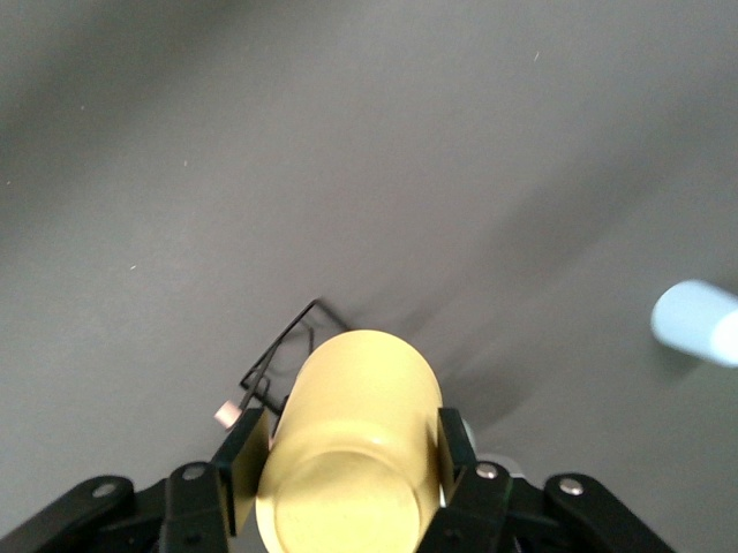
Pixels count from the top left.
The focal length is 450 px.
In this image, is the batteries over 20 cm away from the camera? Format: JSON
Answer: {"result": null}
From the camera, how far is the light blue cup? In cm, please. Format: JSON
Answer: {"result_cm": 44.1}
